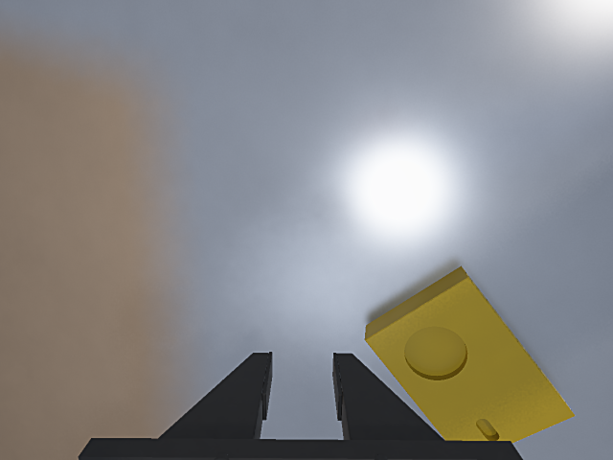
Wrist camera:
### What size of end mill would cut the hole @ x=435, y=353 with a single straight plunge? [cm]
4

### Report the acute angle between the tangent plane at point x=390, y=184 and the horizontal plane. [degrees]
0

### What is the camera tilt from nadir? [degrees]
18

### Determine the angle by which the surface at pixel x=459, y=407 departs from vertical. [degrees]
90

